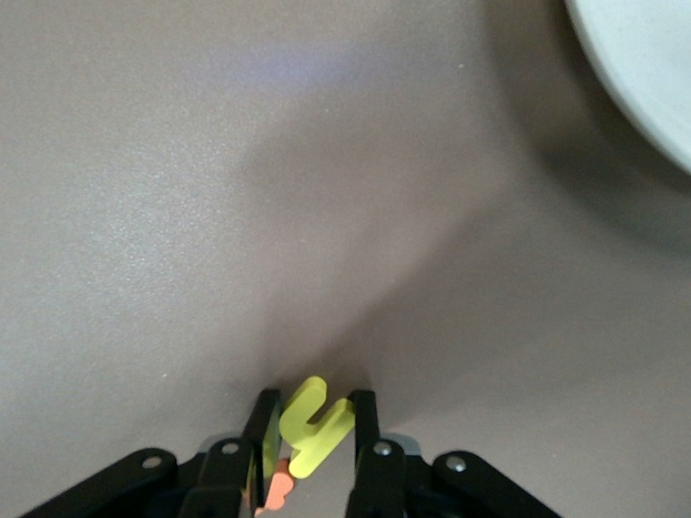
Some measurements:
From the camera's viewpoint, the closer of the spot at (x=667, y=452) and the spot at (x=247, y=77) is the spot at (x=247, y=77).
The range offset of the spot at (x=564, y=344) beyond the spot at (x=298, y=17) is 0.022 meters.
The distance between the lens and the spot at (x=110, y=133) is 0.139 meters.
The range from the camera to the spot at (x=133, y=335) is 0.152 meters.
